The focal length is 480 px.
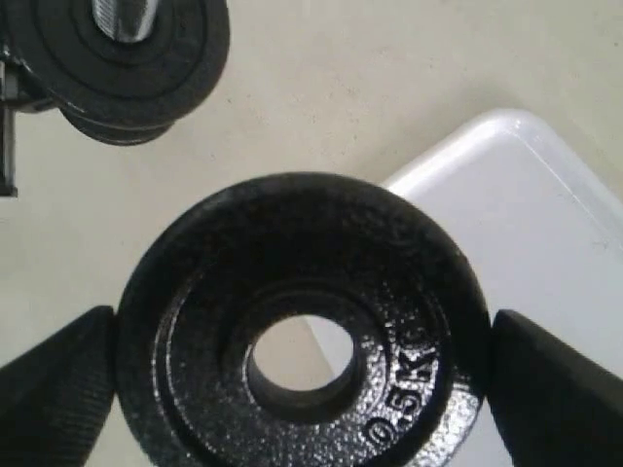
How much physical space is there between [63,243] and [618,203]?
17.24 inches

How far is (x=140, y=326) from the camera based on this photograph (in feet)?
0.306

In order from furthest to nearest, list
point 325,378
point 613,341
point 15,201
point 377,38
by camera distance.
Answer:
point 15,201 → point 377,38 → point 613,341 → point 325,378

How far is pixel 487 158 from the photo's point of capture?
1.038 ft

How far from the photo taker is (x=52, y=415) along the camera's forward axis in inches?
2.98

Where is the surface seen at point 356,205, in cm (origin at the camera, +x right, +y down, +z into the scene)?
(0.9, -0.1, 9.3)

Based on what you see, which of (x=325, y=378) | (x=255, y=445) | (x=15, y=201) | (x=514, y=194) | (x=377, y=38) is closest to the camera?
(x=255, y=445)

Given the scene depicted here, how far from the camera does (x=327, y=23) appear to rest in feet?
1.286

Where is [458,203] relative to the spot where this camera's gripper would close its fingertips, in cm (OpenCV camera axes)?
(9.8, -3.8, 19.6)

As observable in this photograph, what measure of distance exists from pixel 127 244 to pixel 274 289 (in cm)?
35.5

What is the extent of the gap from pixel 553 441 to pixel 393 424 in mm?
31

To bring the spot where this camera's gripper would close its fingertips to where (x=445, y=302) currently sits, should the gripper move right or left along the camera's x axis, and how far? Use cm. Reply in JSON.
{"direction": "right", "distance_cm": 2.7}

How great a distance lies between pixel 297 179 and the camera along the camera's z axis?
94mm

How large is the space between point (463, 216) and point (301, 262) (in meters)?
0.242

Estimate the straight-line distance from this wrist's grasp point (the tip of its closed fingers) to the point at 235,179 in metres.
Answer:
0.283

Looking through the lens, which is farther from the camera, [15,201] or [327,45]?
[15,201]

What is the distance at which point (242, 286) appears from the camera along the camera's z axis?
0.094m

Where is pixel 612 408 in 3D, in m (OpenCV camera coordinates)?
(0.043, 0.028, 0.068)

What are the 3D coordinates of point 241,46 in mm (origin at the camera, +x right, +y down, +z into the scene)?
(-59, -146, 421)

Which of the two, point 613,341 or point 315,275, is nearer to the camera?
point 315,275

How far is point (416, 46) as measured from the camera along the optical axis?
0.357m

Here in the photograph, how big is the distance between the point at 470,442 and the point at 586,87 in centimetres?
22.8

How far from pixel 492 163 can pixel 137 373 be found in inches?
10.83

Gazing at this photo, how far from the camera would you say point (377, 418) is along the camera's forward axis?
0.071m

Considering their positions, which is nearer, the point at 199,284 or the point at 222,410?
the point at 222,410

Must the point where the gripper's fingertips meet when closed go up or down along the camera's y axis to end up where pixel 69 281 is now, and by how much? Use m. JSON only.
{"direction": "down", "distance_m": 0.029}

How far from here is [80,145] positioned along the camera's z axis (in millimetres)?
467
